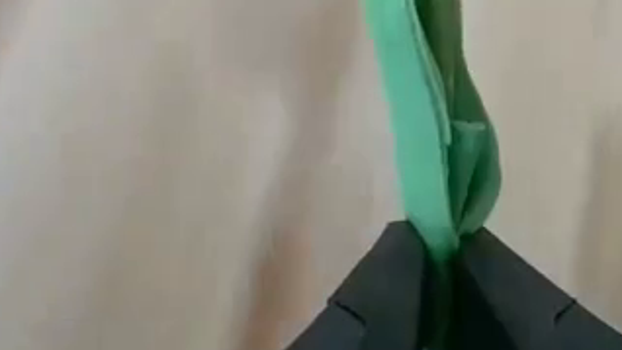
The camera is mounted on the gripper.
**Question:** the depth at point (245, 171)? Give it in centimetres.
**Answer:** 18.7

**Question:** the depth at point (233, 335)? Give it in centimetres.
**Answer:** 18.1

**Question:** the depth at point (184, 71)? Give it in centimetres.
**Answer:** 18.9

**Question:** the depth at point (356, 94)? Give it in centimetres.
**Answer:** 19.2

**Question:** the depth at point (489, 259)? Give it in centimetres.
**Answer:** 8.7

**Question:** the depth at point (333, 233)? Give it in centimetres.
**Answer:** 18.6

